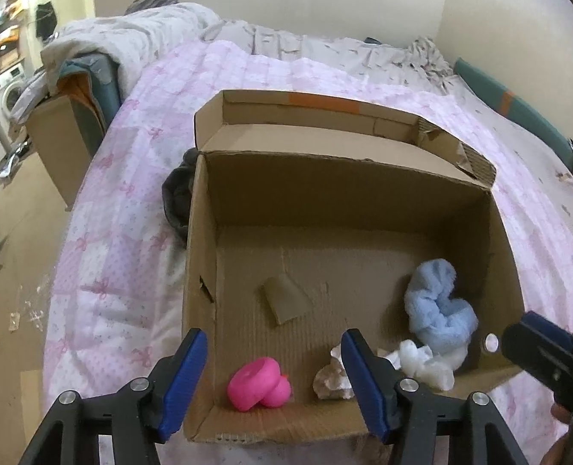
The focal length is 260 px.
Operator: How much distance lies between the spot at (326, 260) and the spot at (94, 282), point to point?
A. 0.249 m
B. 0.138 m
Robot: A.
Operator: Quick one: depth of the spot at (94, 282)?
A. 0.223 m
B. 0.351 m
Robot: A.
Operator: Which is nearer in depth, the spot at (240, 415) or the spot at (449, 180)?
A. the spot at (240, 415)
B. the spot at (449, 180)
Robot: A.
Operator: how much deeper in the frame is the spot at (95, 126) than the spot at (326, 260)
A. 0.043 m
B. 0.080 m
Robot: B.
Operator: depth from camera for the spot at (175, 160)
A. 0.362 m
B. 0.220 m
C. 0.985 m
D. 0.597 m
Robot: A.
